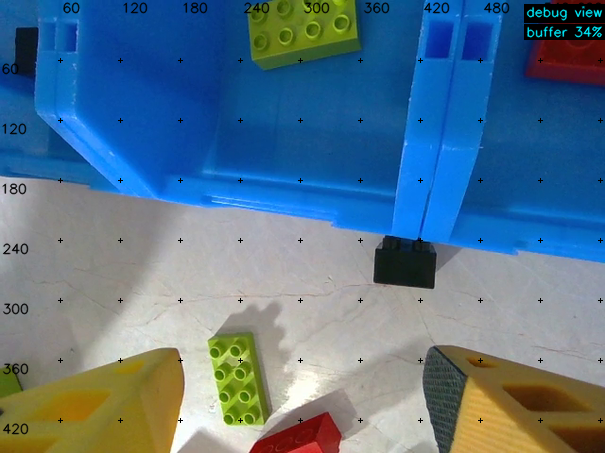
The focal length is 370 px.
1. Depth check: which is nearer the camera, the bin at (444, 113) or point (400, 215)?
the bin at (444, 113)
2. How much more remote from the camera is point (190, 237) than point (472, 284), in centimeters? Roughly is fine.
approx. 5 cm
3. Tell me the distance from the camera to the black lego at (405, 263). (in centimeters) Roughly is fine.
approx. 20 cm
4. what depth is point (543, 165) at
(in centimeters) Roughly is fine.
approx. 20 cm
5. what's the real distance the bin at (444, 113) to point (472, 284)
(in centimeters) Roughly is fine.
approx. 14 cm
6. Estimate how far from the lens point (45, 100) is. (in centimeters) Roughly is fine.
approx. 15 cm
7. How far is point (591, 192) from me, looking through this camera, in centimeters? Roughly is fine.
approx. 19 cm
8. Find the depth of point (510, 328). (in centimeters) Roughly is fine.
approx. 21 cm
